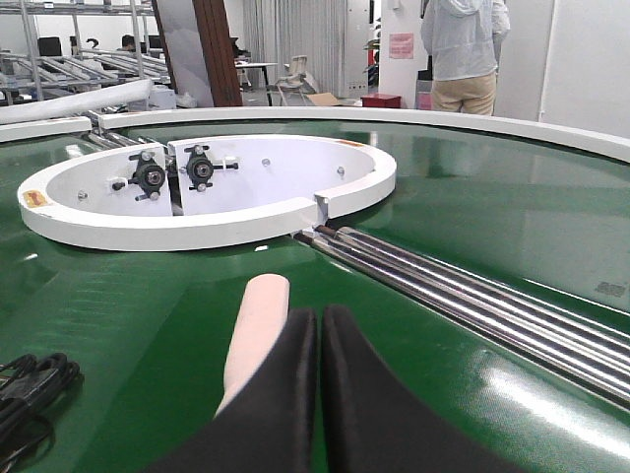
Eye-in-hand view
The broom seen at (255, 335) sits twenty-three centimetres from the gripper's fingertips.
